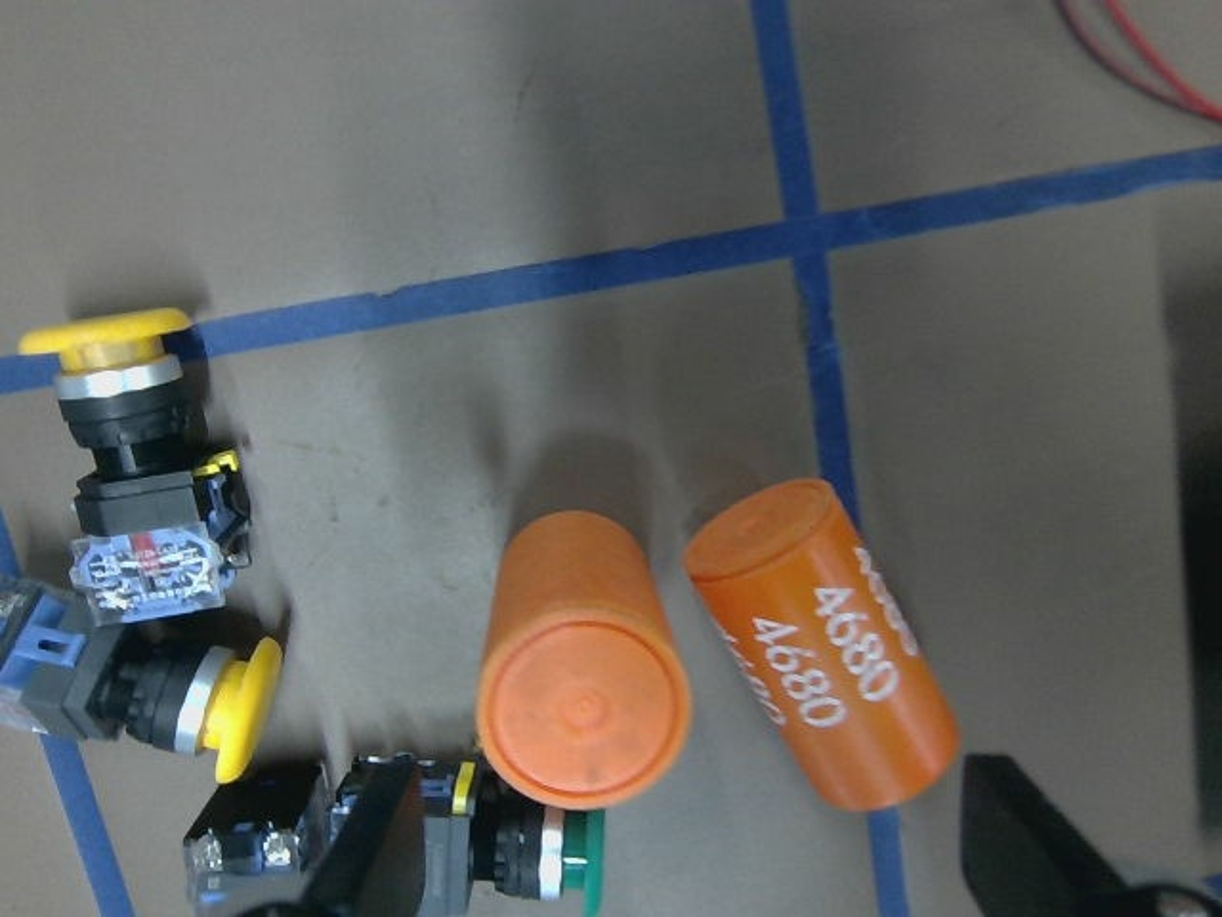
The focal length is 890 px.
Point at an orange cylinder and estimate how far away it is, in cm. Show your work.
Pixel: (821, 640)
Opposite edges: (744, 501), (908, 799)
Apparent size = sqrt((908 - 744)^2 + (799 - 501)^2) = 340 px
Real size: about 9.0 cm
Distance from the camera = focal length * real size / apparent size = 890 * 9.0 / 340 = 23.6 cm
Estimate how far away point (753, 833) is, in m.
0.28
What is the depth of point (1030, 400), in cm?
26.3
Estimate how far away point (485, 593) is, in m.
0.26
